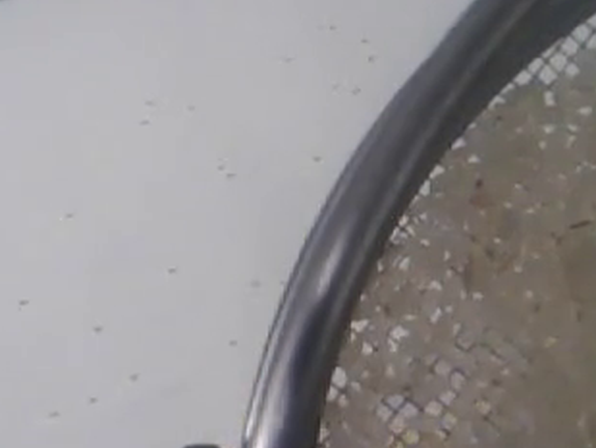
[INFO] more distant: pixel [269, 62] or pixel [178, 416]: pixel [269, 62]
[INFO] more distant: pixel [174, 433] or pixel [284, 105]: pixel [284, 105]
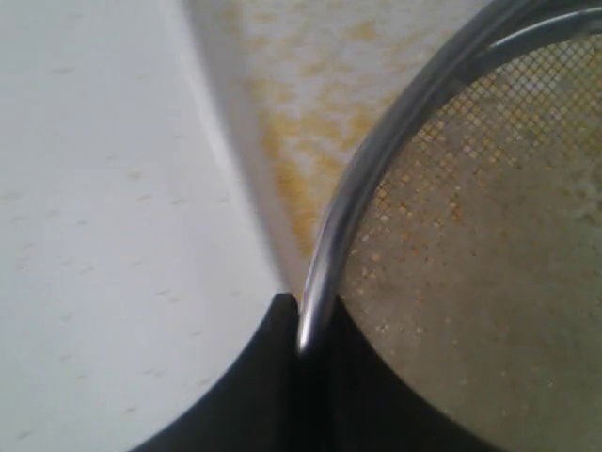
[INFO] more distant: pixel [215, 271] or pixel [283, 413]: pixel [215, 271]
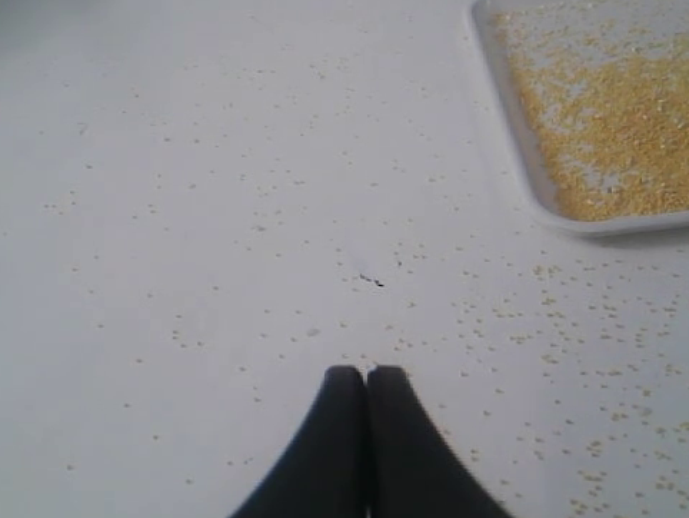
[INFO] more distant: pixel [212, 119] or pixel [275, 450]: pixel [212, 119]
